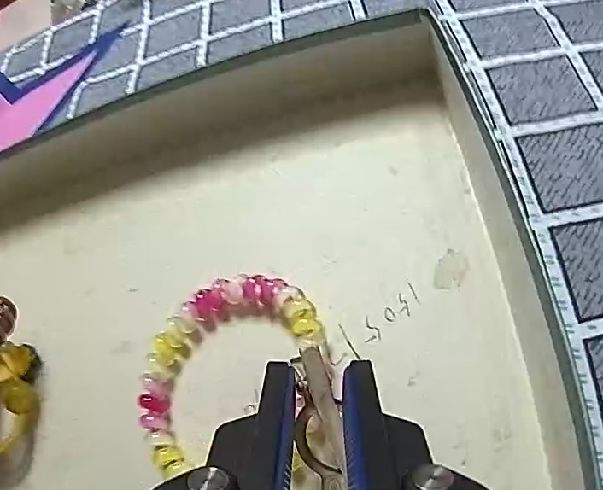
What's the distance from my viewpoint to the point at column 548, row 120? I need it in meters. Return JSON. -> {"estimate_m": 0.176}
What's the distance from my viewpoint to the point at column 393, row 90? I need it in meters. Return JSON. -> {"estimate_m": 0.195}
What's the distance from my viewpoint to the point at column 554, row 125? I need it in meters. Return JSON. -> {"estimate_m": 0.174}
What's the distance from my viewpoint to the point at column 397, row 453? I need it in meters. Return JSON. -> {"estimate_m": 0.085}
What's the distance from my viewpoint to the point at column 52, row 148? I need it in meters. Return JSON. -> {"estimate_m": 0.214}
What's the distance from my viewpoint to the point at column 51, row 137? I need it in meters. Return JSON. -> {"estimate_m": 0.211}
